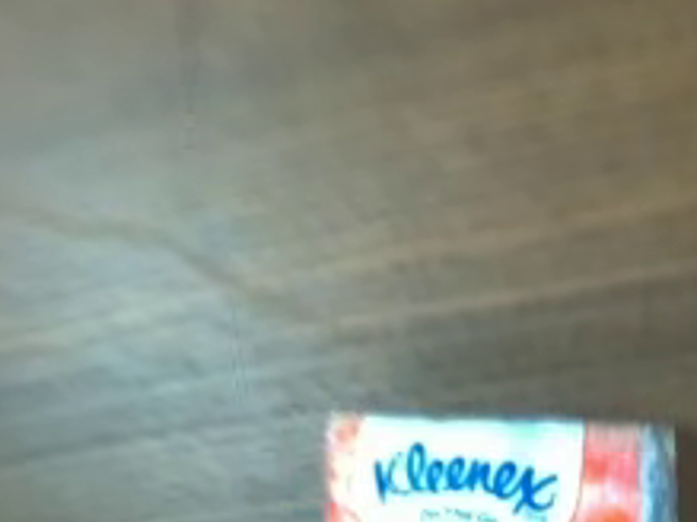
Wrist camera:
Q1. The spot at (676, 106) is how far from the camera? A rough figure will do. Say it as you would aloud.
A1. one hundred eighty millimetres

Q2. Let me know the depth of the spot at (208, 189). A rough figure will do. Say it as you would aloud.
A2. two hundred fifteen millimetres

Q3. Camera distance of the spot at (27, 183)? A rough figure will do. Say it as you would aloud.
A3. two hundred thirty-four millimetres

Q4. Is it the case that the spot at (49, 62) lies farther from the camera than the spot at (644, 342)?
A4. yes

Q5. What's the distance to the spot at (370, 68) from the camera position? A rough figure will do. Say it as you would aloud.
A5. two hundred five millimetres

